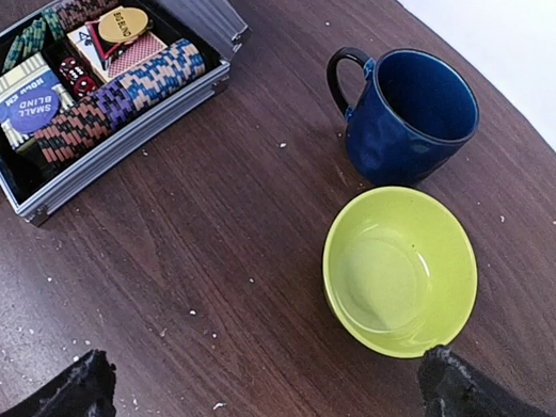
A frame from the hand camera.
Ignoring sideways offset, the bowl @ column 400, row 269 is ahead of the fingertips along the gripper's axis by 14.0 centimetres.
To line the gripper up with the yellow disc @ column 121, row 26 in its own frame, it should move 13.1 centimetres left and 9.9 centimetres up.
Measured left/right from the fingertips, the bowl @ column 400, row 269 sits 10.0 centimetres right.
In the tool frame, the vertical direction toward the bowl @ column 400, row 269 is down.
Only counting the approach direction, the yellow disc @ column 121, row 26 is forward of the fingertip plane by 26.0 centimetres.
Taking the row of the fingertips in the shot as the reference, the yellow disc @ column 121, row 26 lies above it.
